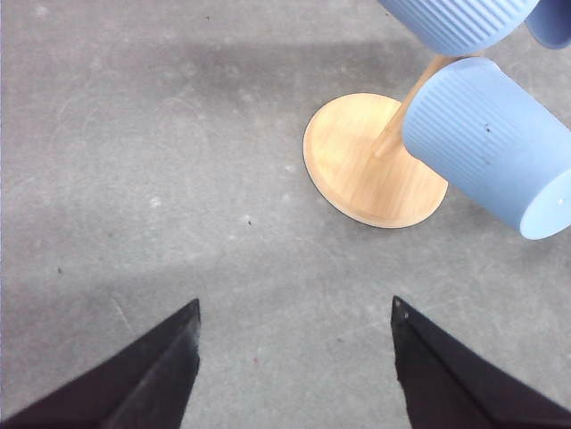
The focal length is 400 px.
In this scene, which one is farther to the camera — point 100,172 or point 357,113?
point 357,113

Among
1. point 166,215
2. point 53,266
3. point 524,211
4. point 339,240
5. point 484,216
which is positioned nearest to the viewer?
point 524,211

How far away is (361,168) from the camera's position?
39.1 cm

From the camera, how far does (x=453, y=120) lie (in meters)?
0.250

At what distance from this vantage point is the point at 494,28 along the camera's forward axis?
0.697 ft

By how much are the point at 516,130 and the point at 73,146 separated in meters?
0.336

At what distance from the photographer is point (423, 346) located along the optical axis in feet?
0.320

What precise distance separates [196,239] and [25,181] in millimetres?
142

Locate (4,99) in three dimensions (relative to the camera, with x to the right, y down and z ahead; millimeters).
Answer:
(-253, -99, 351)

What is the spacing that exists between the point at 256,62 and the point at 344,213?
0.194m

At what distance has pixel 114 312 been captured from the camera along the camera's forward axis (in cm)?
29.9

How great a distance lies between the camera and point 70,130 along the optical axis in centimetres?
35.3

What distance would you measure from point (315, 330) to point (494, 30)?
238 mm

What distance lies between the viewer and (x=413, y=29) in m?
0.232

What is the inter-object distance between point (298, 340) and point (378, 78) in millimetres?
311

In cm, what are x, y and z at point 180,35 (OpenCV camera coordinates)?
(-12.2, -18.7, 42.9)

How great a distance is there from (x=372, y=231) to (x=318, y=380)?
0.463 ft

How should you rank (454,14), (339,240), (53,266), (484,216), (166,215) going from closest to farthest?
(454,14) < (53,266) < (166,215) < (339,240) < (484,216)

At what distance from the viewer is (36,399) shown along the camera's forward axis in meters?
0.266

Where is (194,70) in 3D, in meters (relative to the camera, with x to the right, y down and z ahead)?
(-0.104, -0.146, 0.413)

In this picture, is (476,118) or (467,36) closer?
(467,36)

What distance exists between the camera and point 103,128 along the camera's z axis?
14.22 inches

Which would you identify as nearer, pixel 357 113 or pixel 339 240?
pixel 339 240
